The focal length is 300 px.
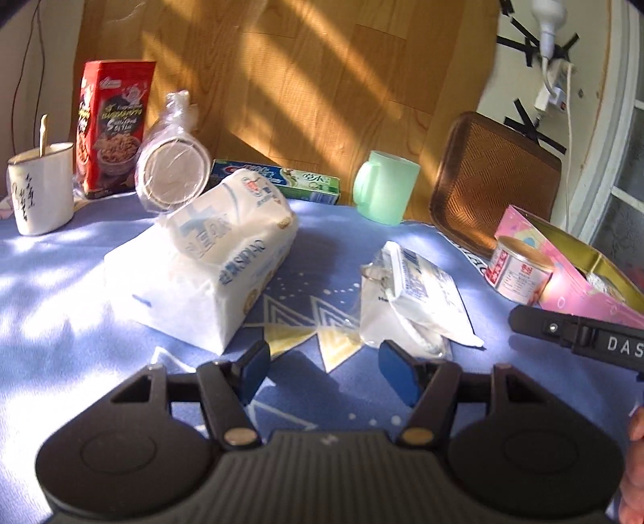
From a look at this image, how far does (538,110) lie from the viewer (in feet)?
1.47

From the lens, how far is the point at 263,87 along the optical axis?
40.4 centimetres

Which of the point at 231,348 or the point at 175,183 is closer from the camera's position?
the point at 231,348

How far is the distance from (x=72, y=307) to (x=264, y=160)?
39.6 cm

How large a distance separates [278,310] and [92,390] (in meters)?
0.14

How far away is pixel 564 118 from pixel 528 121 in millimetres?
149

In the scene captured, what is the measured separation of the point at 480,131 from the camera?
1.521 ft

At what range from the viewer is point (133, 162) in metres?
0.33

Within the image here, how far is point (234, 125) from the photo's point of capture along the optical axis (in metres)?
0.43

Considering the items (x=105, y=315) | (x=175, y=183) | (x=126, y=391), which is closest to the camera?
(x=126, y=391)

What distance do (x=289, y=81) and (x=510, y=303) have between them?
0.45m

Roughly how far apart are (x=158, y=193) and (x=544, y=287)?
476 millimetres

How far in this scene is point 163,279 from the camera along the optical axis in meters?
0.14

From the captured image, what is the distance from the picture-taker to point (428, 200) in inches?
20.80

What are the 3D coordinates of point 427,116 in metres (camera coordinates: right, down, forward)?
(0.175, -0.288, 0.463)

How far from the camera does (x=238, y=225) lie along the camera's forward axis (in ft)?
0.64

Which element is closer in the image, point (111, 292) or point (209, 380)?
point (209, 380)

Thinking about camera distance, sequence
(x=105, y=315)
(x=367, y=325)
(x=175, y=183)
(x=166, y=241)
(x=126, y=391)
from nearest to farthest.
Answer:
(x=126, y=391), (x=166, y=241), (x=105, y=315), (x=367, y=325), (x=175, y=183)

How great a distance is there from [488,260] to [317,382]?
360mm

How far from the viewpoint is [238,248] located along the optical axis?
17.7 centimetres

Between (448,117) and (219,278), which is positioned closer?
(219,278)

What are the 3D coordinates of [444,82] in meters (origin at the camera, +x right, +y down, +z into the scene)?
(0.206, -0.346, 0.425)

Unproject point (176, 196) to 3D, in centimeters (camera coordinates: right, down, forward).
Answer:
(-18.0, -9.6, 31.2)
